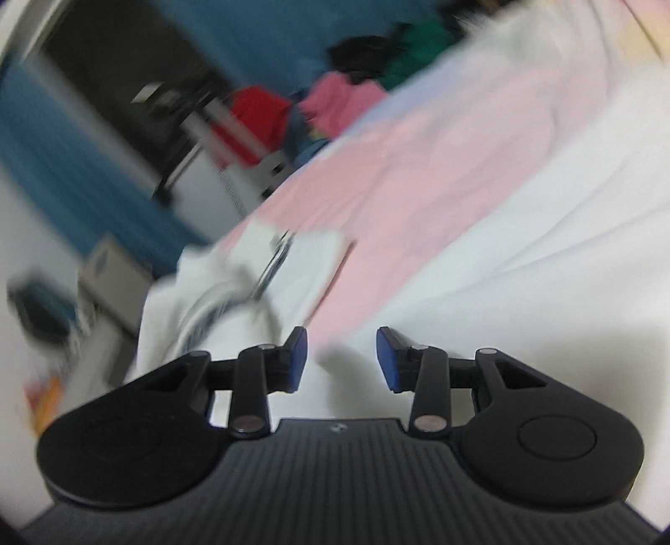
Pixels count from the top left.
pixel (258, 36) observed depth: 112.6 cm.
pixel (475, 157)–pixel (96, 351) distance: 162.5 cm.
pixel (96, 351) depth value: 110.5 cm.
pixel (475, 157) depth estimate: 24.7 cm.
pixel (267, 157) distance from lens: 123.4 cm.
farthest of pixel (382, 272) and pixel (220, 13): Pixel (220, 13).
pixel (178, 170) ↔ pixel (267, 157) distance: 74.4 cm.
